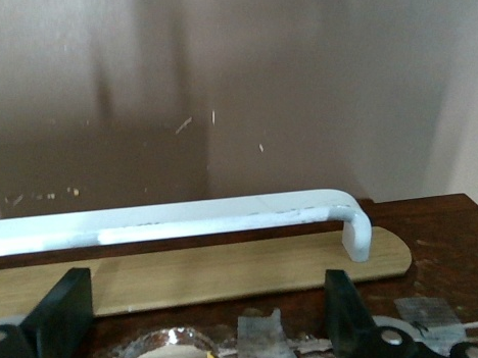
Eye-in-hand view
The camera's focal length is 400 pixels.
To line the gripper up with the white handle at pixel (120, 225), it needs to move 3.6 cm left.
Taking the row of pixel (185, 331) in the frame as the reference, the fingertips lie above it.
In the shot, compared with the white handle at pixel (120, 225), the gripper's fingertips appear lower.
